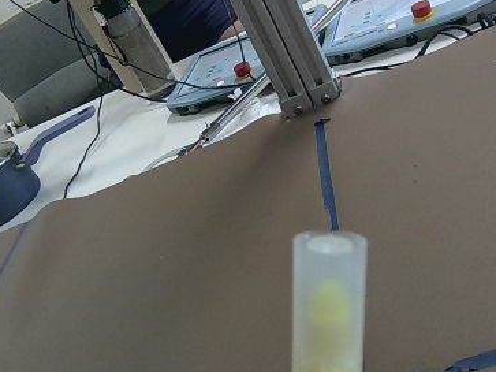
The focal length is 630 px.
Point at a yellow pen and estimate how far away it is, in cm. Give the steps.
Position in the image: (328, 257)
Opposite edges: (293, 356), (361, 358)
Apparent span = √((361 − 293)² + (358 − 356)²) = 68 px
Actual span ≈ 1.4 cm
Distance = focal length × actual span / apparent span = 630 × 1.4 / 68 = 13.0 cm
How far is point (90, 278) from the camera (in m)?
0.63
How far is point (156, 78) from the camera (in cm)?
127.5
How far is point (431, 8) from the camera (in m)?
0.95
